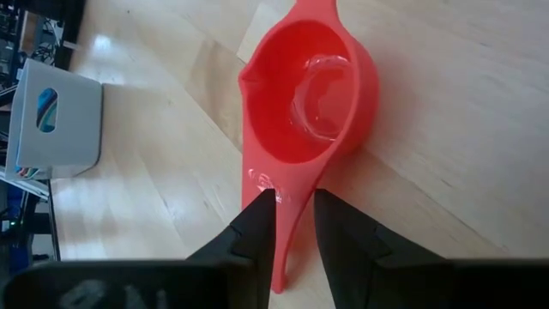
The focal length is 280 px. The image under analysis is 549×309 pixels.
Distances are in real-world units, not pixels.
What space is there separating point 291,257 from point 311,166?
0.218 feet

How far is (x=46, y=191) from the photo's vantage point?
0.62 metres

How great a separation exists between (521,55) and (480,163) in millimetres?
37

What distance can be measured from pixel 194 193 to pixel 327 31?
157mm

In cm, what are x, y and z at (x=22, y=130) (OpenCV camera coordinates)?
(-29.8, -3.1, 32.9)

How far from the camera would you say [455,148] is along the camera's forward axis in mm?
99

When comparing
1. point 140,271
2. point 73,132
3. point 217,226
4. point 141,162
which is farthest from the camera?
point 73,132

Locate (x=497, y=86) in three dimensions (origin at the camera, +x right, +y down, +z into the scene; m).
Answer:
(0.076, -0.023, 0.092)

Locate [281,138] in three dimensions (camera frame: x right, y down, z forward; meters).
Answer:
(0.004, -0.007, 0.121)

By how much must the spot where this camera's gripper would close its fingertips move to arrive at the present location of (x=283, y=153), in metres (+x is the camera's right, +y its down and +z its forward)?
(-0.006, -0.020, 0.006)

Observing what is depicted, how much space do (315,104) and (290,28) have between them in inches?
1.32

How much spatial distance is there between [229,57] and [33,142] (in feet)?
0.98

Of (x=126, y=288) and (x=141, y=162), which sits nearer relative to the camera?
(x=126, y=288)

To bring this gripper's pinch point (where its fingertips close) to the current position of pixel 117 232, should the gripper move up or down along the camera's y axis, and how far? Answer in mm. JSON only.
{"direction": "down", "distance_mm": 71}

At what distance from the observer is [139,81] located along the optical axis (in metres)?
0.31

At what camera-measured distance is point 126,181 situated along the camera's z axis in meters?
0.32

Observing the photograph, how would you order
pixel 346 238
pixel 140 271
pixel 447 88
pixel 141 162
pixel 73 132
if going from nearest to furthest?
pixel 140 271
pixel 346 238
pixel 447 88
pixel 141 162
pixel 73 132

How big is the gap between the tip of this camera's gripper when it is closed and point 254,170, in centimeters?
2.5

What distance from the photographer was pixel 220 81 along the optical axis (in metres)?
0.20

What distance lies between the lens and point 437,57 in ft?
0.35

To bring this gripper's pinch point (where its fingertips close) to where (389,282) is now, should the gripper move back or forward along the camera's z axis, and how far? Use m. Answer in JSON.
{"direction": "back", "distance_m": 0.052}

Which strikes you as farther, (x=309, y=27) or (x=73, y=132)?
(x=73, y=132)

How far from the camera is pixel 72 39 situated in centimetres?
55.4

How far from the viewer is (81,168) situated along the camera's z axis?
0.39 m

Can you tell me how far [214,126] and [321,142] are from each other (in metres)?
0.10

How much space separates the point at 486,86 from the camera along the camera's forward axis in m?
0.09

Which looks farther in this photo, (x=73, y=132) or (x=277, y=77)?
(x=73, y=132)
